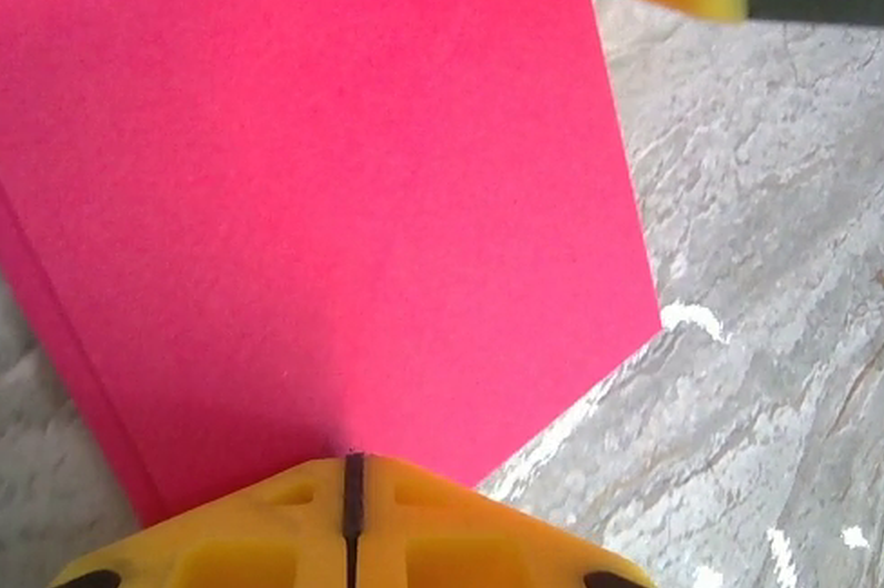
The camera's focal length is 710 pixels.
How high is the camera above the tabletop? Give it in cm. about 7.7 cm
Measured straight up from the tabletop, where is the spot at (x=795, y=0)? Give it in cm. about 4.1 cm
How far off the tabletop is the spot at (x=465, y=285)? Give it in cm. about 0.0 cm
